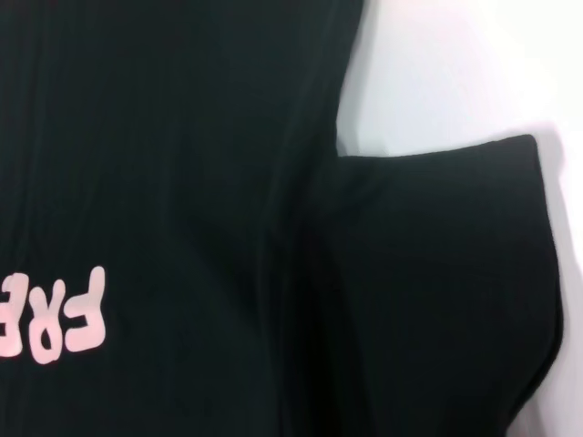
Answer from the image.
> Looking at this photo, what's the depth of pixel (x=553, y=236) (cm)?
Around 19.5 centimetres.
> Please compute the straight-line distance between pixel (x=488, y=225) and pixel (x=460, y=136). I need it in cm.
Around 3.9 centimetres.
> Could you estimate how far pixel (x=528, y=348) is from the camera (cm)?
Around 19.0 centimetres.
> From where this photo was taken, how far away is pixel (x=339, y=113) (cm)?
Around 25.5 centimetres.
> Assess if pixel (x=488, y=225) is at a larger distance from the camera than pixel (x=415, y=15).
Nope.
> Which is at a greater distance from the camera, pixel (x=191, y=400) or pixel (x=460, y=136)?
Pixel (x=191, y=400).
